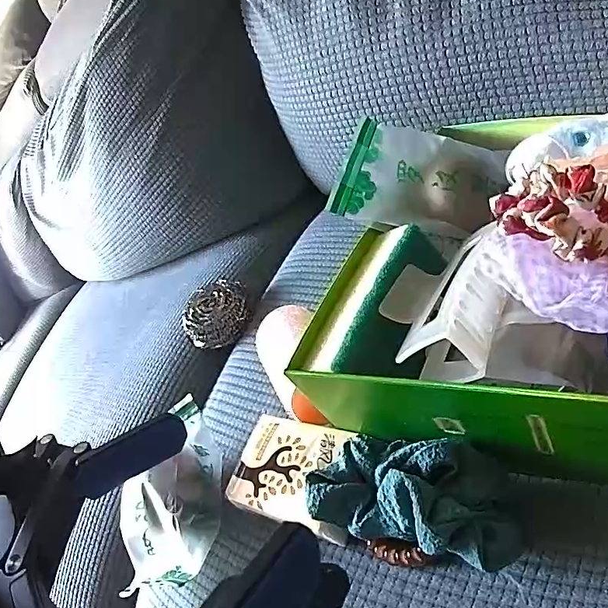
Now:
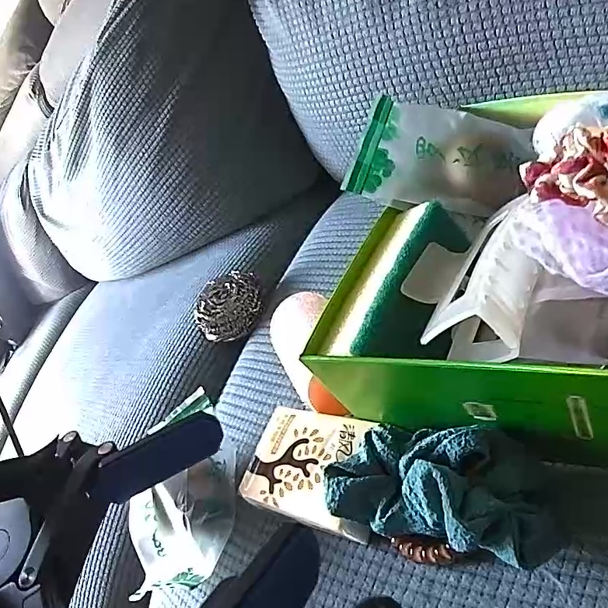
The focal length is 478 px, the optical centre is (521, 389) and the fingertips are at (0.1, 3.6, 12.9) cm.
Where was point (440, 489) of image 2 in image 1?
[411, 497]
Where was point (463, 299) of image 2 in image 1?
[436, 322]
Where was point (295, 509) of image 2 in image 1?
[278, 512]
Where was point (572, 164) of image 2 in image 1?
[534, 203]
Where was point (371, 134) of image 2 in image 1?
[354, 156]
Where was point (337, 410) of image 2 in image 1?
[318, 420]
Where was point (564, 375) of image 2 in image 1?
[525, 396]
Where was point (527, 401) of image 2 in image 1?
[493, 417]
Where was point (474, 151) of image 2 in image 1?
[452, 175]
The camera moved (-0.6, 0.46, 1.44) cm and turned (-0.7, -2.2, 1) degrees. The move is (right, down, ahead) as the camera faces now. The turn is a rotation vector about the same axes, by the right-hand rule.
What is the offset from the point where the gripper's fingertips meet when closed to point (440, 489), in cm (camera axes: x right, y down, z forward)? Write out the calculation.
Match in image 1: (411, 497)
Lens distortion: small
Without the rotation = (411, 497) rotated by (0.7, 2.2, -1) degrees = (432, 492)
Parallax in x = 432 - 440 = -8 px, too small to triangulate
Estimated depth: about 15.6 cm
Right of the camera = (x - centre x) * depth / focal length = (440 - 521) * 15.6 / 478 = -2.6 cm
Down from the camera = (y - centre y) * depth / focal length = (489 - 389) * 15.6 / 478 = 3.3 cm
Offset = (right, down, depth) - fingertips = (-2.6, 3.3, 15.6) - (0.1, 3.6, 12.9) = (-2.7, -0.3, 2.7) cm
Between the fingers? no
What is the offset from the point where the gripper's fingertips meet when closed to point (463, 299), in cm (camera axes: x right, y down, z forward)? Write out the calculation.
Match in image 1: (436, 322)
Lens distortion: small
Without the rotation = (436, 322) rotated by (0.7, 2.2, -1) degrees = (453, 318)
Parallax in y = 318 - 299 = 19 px
Pixels from centre = 318 - 389 = -71 px
Depth = (focal length * move down - pixels from centre * move ahead) / parallax = (478 * 0.46 - (-71) * 1.44) / 19 = (219.88 - (-102.24)) / 19 = 322.12 / 19 = 17.0 cm
Right of the camera = (x - centre x) * depth / focal length = (463 - 521) * 17.0 / 478 = -2.1 cm
Down from the camera = (y - centre y) * depth / focal length = (299 - 389) * 17.0 / 478 = -3.2 cm
Offset = (right, down, depth) - fingertips = (-2.1, -3.2, 17.0) - (0.1, 3.6, 12.9) = (-2.2, -6.8, 4.1) cm
Between the fingers? no
